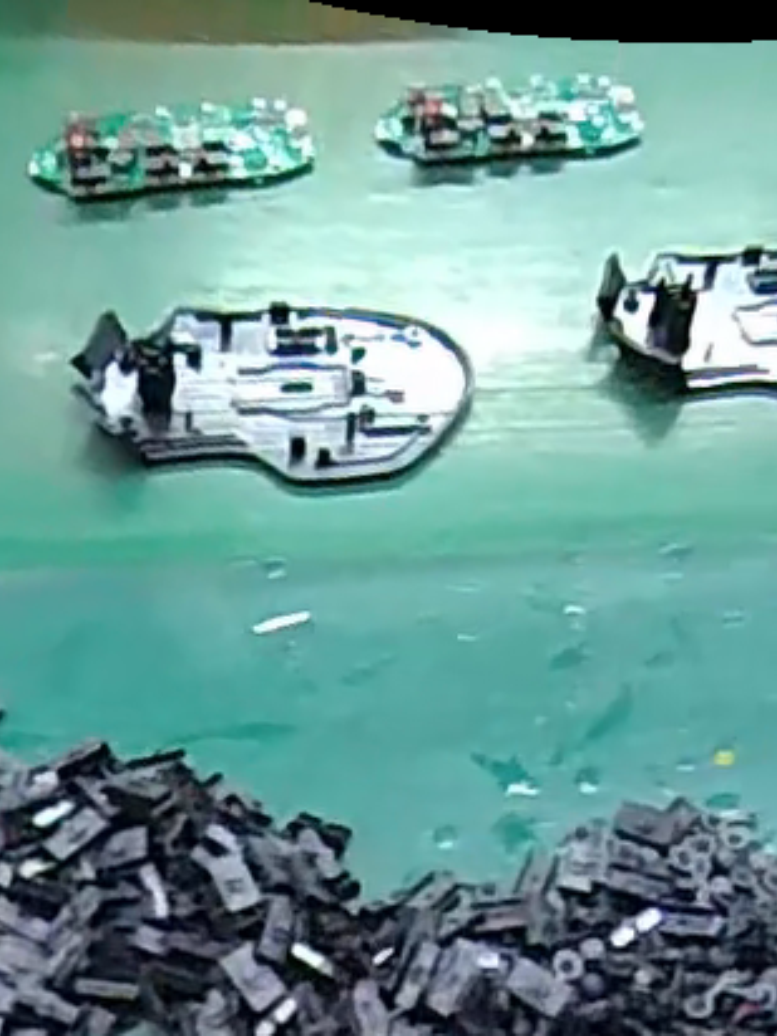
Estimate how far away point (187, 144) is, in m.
0.511
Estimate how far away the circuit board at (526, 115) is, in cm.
54.5
